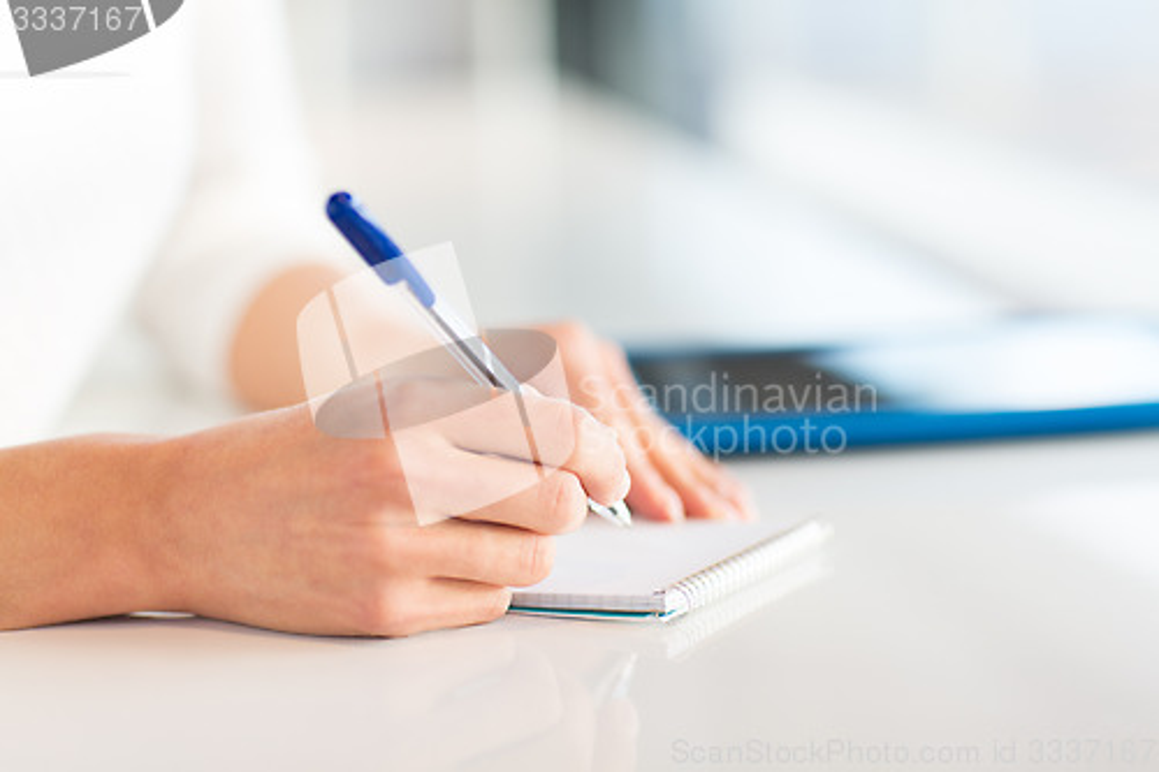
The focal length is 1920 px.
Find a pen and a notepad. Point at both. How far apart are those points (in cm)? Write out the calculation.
Pen: pixel (441, 321), depth ≈ 56.6 cm
Notepad: pixel (661, 566), depth ≈ 64.0 cm
Offset across the image ≈ 10.5 cm
Depth offset = 64.0 - 56.6 = 7.4 cm
Total distance = √(offset across the image² + depth offset²) = √(10.5² + 7.4²) = 12.8 cm
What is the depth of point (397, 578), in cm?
58.0
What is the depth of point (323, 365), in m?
0.62
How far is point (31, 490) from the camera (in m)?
0.60
